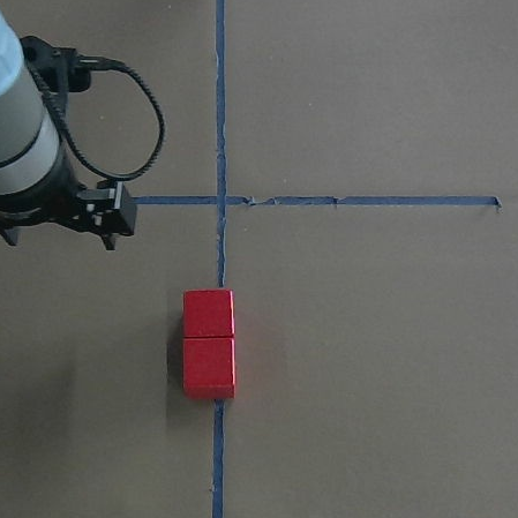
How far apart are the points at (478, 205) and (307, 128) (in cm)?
21.2
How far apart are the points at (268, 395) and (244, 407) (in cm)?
2.8
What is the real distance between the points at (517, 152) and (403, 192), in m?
0.146
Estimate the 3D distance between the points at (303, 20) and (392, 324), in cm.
40.0
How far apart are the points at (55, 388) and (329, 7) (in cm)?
56.4
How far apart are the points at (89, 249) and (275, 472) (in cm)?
31.0
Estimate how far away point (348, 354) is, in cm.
83.5
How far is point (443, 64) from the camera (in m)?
0.971
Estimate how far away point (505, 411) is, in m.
0.819
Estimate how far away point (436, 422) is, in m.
0.816
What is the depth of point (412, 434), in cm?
80.7
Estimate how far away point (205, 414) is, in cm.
81.5
